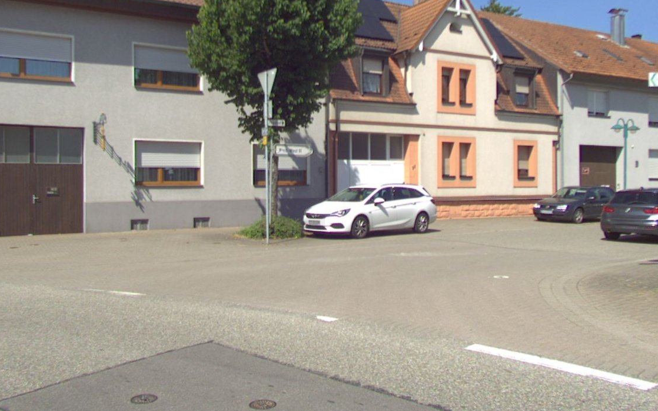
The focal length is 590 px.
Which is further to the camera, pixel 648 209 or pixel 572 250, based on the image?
pixel 648 209

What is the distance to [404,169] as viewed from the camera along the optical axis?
23938 mm

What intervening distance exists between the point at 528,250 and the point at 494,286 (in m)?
6.02

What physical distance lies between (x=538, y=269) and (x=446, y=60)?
1599 centimetres

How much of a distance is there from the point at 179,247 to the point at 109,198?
5.20 metres

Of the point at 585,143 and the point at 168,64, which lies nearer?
the point at 168,64

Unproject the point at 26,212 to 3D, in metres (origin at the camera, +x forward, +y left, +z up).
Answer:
(16.70, 8.87, -0.20)

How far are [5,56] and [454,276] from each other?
14254 mm

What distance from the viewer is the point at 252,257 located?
12.0 m

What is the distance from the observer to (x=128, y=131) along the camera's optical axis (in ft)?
58.5

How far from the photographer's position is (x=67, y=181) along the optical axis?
17293 millimetres

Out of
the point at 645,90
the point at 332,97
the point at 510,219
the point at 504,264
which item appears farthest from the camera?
the point at 645,90

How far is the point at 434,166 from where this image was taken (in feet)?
79.4

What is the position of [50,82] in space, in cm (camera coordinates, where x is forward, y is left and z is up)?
(1665, 818, 353)

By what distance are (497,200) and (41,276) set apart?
20.7 meters

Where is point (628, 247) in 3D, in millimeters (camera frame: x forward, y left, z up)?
(14154, -6926, -942)

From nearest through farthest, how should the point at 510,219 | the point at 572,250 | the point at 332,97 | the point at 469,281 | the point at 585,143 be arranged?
the point at 469,281
the point at 572,250
the point at 332,97
the point at 510,219
the point at 585,143

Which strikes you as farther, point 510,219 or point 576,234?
point 510,219

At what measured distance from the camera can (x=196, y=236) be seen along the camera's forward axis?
16431 millimetres

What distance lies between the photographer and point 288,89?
16.6 metres

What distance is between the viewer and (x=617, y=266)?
34.5 feet

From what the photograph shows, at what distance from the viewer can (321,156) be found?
70.6 feet

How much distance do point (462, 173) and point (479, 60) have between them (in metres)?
4.74
